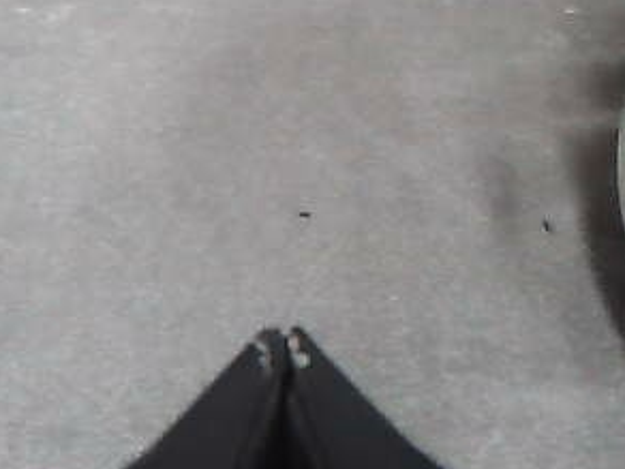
**What is the true 3D distance from the spot at pixel (615, 99) to the spot at pixel (371, 26), in mm?**
97

**Report the point-to-point distance between the spot at pixel (112, 277) and the spot at pixel (123, 95). Report lengths in mm.**
90

**What's the distance to the spot at pixel (615, 99) from the camera position, in mm?**
347

**Does the spot at pixel (112, 277) lie farther from the camera than the spot at pixel (165, 123)? Write 1 for yes and 0 for no.**
0

**What is the depth value of the spot at pixel (371, 26), in mm?**
380

**How far off is the spot at pixel (200, 311) from the spot at pixel (165, 123), in mm?**
88

**Please report the distance between the lens and the spot at pixel (459, 99). Report lengths in mm.**
345

**How far off is the spot at pixel (200, 311) from whoever took this picture, in mm?**
268

